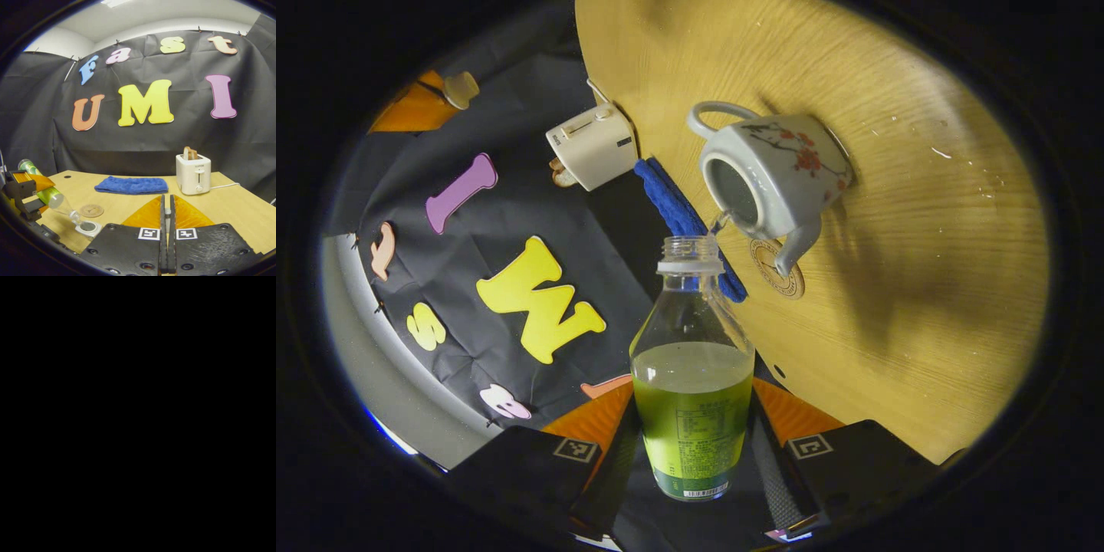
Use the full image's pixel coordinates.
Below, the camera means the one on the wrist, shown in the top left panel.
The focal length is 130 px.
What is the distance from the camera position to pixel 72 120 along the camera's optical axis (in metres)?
0.915

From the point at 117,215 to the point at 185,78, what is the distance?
0.846 m

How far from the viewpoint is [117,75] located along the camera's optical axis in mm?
830

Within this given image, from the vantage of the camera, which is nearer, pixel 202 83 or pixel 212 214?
pixel 212 214

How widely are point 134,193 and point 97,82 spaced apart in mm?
931

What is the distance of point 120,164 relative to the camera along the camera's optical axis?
0.758m

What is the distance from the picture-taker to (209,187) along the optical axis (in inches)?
15.59

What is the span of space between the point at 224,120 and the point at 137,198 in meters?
0.610

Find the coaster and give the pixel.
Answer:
(92, 209)

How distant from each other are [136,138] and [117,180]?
0.287 m

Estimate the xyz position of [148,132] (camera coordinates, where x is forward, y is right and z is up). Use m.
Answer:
(0.704, 0.062, 0.033)

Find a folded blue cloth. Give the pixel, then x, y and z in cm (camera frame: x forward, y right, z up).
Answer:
[131,185], at (55.8, -4.0, -25.6)

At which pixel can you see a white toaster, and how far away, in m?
[193, 174], 0.400 m

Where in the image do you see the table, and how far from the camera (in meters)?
(248, 215), 0.172 meters

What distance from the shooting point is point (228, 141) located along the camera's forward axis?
53.1 centimetres

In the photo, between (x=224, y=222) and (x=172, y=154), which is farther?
(x=172, y=154)

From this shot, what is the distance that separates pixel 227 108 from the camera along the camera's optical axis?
1.677ft

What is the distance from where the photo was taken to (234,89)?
19.20 inches

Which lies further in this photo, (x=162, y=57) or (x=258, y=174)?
(x=162, y=57)

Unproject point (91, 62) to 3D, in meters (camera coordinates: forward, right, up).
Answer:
(0.979, -0.539, 0.858)

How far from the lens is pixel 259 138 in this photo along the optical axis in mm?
428
